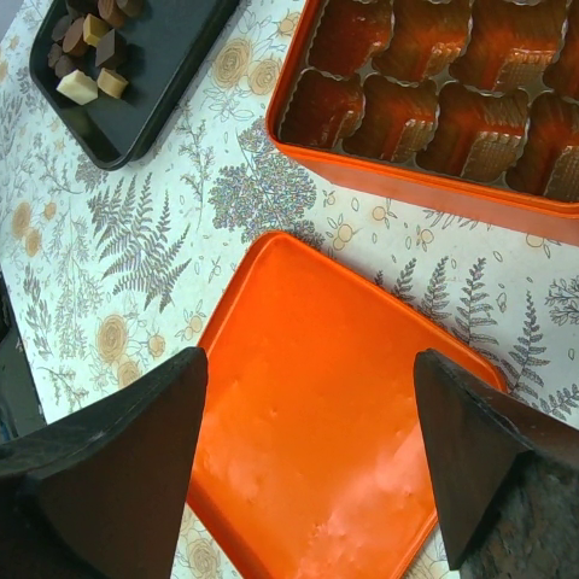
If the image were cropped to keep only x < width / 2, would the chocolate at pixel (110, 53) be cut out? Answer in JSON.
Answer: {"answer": "no"}
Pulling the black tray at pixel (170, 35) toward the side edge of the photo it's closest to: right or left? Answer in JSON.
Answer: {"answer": "left"}
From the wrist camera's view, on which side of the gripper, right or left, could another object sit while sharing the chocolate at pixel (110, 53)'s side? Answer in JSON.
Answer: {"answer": "left"}
